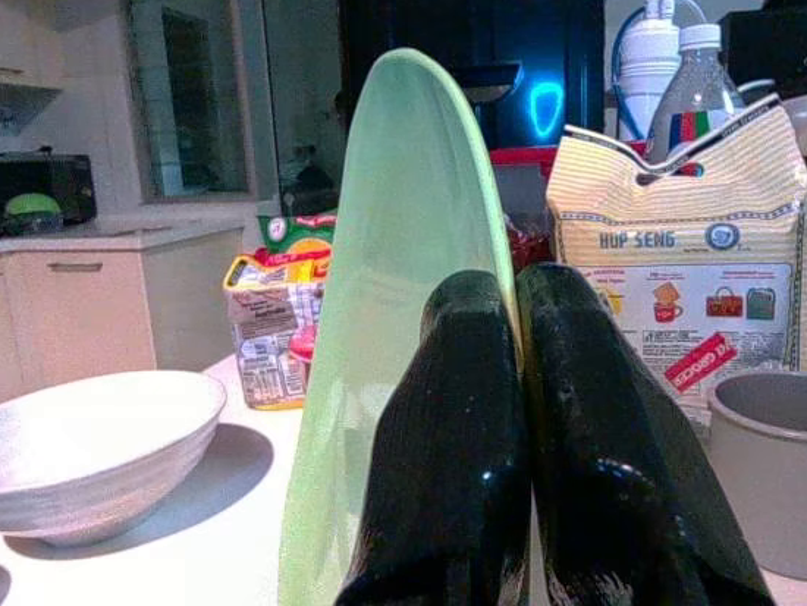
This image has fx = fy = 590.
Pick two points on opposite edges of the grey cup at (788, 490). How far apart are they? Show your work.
Physical span ≈ 10.7 cm
Edge pixels: (777, 574), (804, 373)
Apparent span = √((804 − 777)² + (574 − 373)²) = 203 px
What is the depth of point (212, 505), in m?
0.38
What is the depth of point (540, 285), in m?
0.08
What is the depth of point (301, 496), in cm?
25.4
